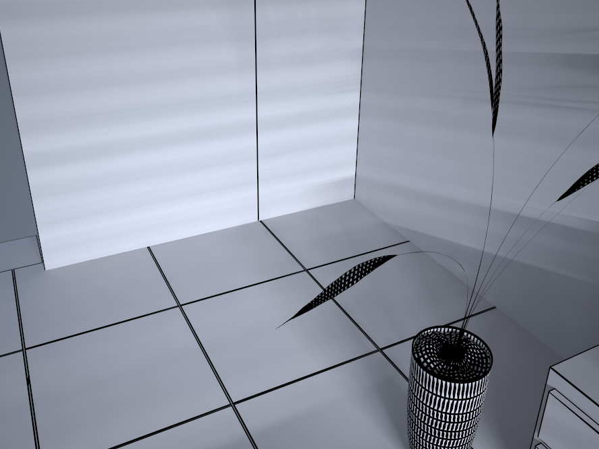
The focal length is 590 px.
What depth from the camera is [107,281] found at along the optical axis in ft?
8.84

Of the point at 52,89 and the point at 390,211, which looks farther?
the point at 390,211

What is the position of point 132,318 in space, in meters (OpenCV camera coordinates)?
(-0.68, 0.38, 2.47)

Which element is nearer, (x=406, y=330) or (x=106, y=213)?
(x=406, y=330)

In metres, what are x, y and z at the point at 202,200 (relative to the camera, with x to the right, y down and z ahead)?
(-0.49, -0.12, 2.97)

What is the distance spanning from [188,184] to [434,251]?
4.04 ft

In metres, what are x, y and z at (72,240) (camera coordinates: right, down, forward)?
(-1.04, 0.07, 2.75)

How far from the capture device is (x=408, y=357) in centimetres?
229

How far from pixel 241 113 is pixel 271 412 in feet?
4.68

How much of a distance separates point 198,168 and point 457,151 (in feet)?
4.02

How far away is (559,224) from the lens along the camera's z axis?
2.15 metres

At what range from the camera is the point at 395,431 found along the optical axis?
199 cm

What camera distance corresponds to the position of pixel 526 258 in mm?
2338

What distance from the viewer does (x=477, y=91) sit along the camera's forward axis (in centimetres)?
236

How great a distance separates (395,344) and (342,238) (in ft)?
2.64

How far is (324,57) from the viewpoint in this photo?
293cm

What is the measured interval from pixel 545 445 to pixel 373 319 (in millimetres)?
903

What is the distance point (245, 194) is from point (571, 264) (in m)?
1.59

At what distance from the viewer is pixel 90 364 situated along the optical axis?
7.34 ft

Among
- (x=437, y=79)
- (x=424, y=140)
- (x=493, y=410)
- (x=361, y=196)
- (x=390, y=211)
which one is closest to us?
(x=493, y=410)

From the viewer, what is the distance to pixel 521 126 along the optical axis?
2195 millimetres

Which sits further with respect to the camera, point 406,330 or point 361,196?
point 361,196

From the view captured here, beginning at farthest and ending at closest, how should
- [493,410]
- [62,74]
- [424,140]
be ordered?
[424,140] → [62,74] → [493,410]
